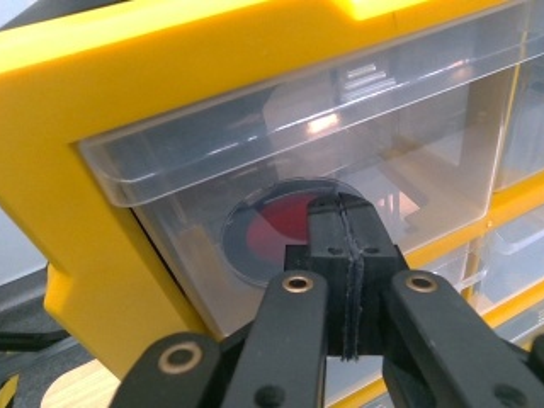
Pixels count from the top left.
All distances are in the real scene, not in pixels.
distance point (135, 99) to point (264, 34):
2.7 cm
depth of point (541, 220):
15.9 cm
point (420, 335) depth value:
5.9 cm
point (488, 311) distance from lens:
20.8 cm
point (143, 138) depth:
7.3 cm
